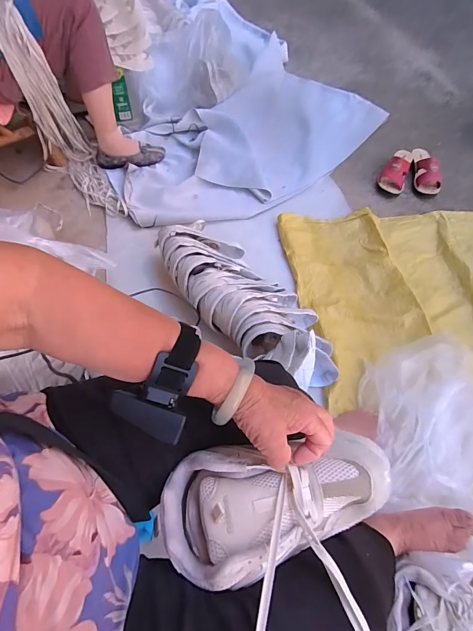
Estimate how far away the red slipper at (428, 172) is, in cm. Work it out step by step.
Edges: (426, 150), (427, 195)
Actual size parallel to the image plane ~ 15.6 cm
Size in pixels = sqrt((427 - 426)**2 + (195 - 150)**2) = 45 px
Focal length ~ 340 px
Depth = focal length * actual size / size in pixels = 340 * 15.6 / 45 = 117.9 cm
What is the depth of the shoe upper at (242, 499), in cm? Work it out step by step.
Edges: (159, 529), (389, 494)
Actual size parallel to the image plane ~ 23.4 cm
Size in pixels = sqrt((389 - 159)**2 + (529 - 494)**2) = 233 px
Depth = focal length * actual size / size in pixels = 340 * 23.4 / 233 = 34.1 cm
